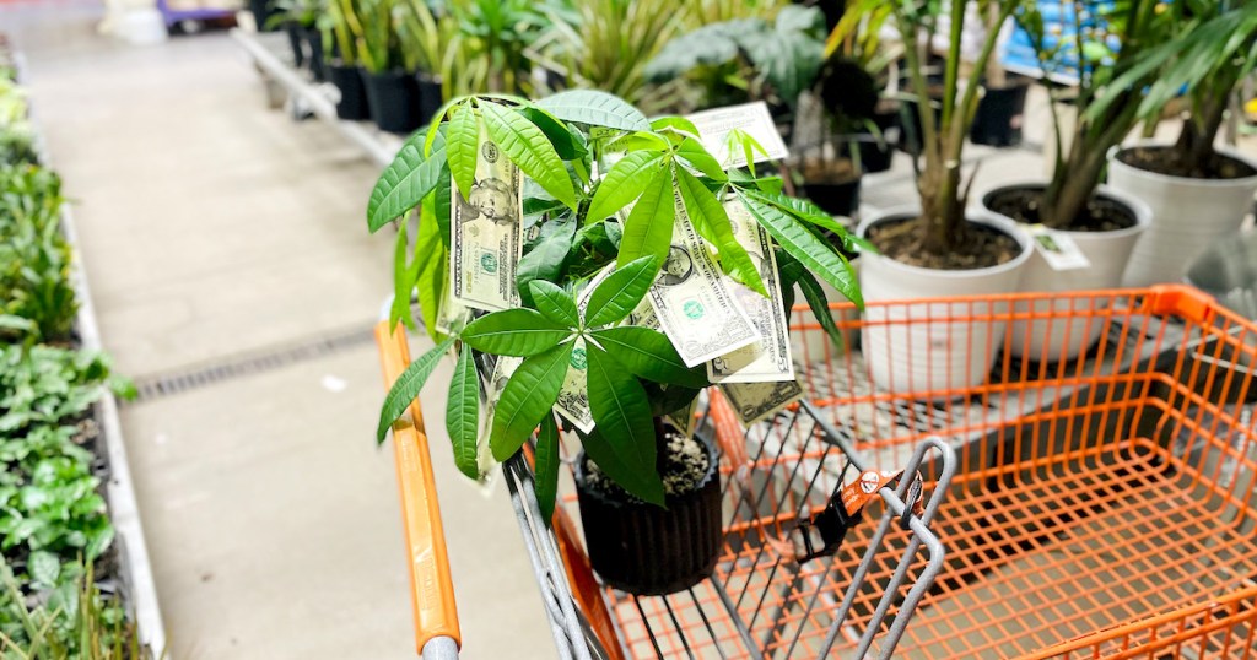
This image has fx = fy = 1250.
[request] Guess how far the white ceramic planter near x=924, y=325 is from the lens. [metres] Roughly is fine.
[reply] 1.79 metres
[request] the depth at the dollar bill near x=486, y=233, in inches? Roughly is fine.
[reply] 43 inches
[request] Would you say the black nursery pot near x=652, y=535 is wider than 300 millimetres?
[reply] No
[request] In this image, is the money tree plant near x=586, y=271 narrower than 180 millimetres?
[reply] No
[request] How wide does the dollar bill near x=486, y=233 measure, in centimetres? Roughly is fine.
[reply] 6 centimetres
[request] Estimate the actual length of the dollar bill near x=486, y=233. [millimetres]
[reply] 156 millimetres
